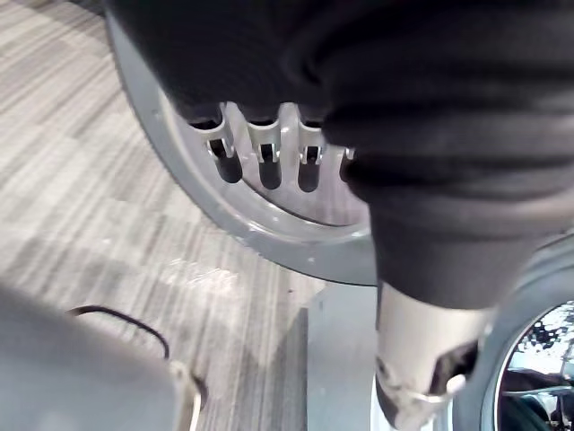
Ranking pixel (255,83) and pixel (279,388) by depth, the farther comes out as pixel (279,388).
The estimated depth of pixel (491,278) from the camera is 3 in.
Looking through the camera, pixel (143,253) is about 20 in away.
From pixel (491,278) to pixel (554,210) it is 1 in.
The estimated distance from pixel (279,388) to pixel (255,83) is 22 in.
